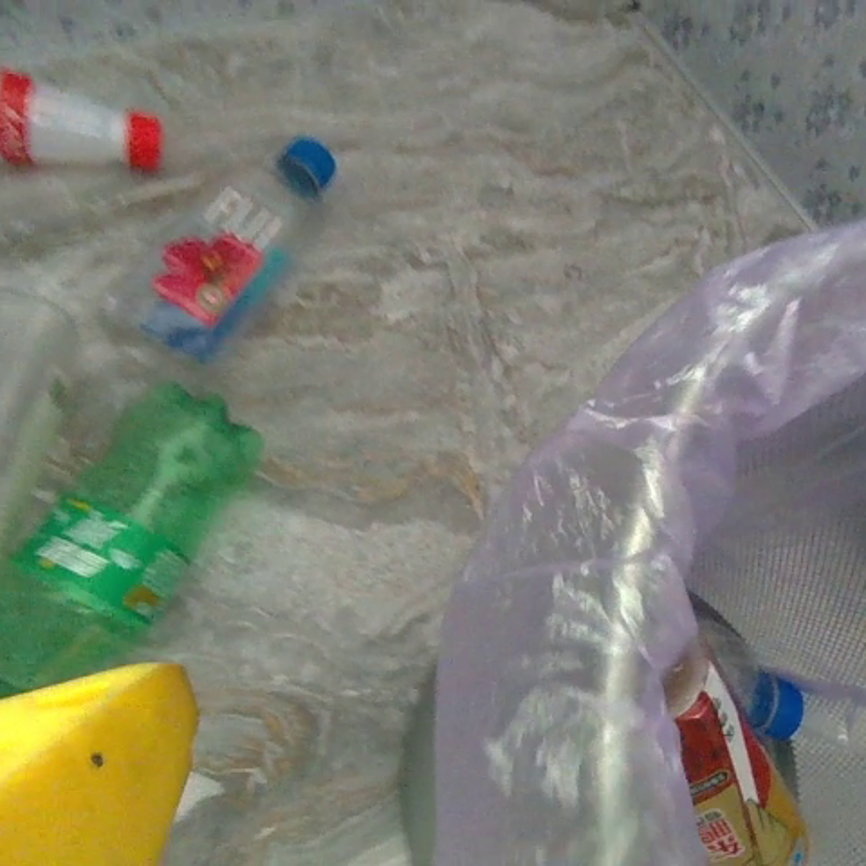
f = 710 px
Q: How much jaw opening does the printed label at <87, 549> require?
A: 3.4 cm
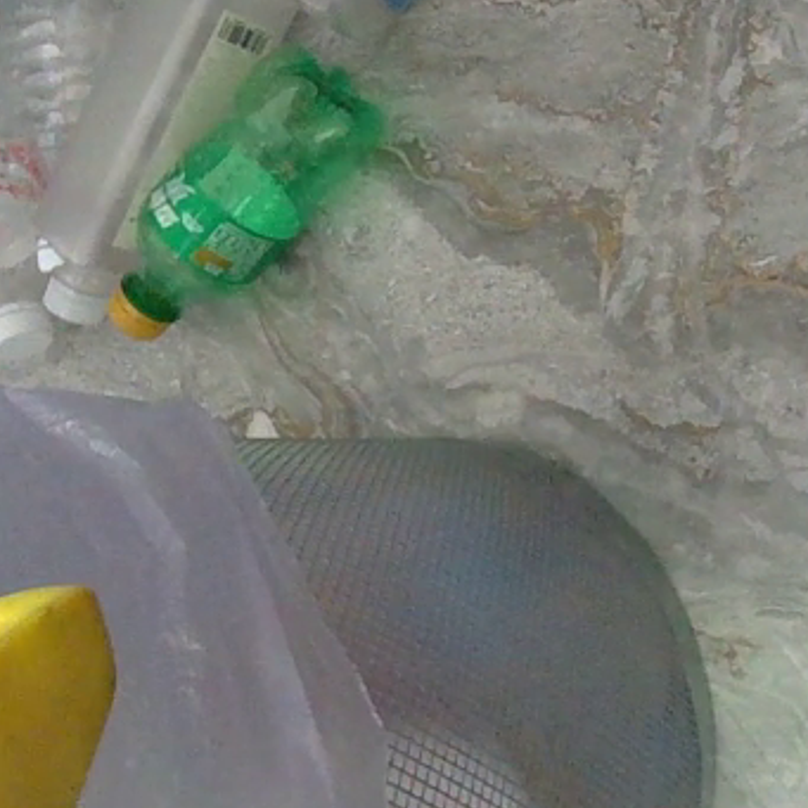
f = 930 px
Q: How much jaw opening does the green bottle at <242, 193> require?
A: 5.8 cm
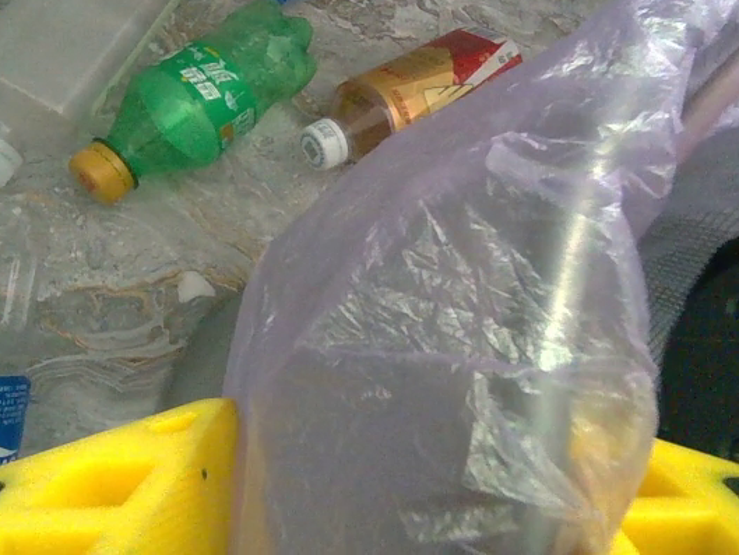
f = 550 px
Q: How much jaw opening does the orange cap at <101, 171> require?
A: 2.9 cm
